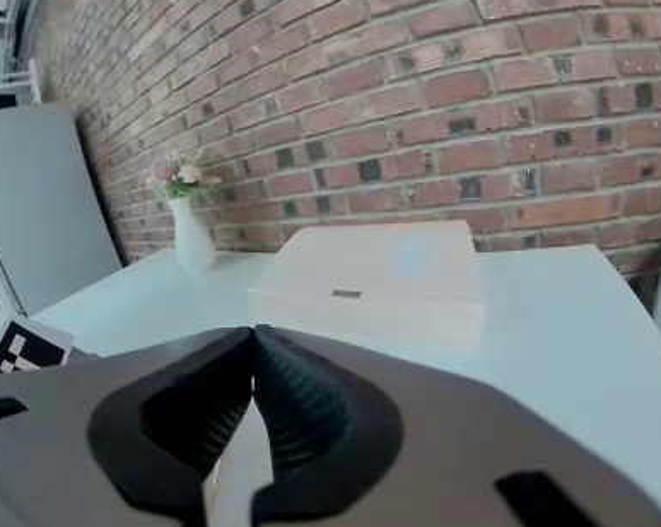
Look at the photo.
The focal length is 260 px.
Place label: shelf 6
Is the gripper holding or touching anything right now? The gripper does not appear to be holding anything.
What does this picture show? It shows a gripper's view of a white table by a brick wall, with a pale box and a vase of flowers on it.
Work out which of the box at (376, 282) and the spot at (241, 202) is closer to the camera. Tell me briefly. The box at (376, 282) is in front.
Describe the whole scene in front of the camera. A gripper with black, ridged fingers is in front of a white table set against a red brick wall. A closed, pale box sits on the table, with a white vase of flowers to its left. A grey panel stands at the far left, and part of a black-and-white marker shows at the left edge.
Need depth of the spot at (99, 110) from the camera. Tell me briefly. Maybe 669 mm.
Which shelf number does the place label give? Shelf 6
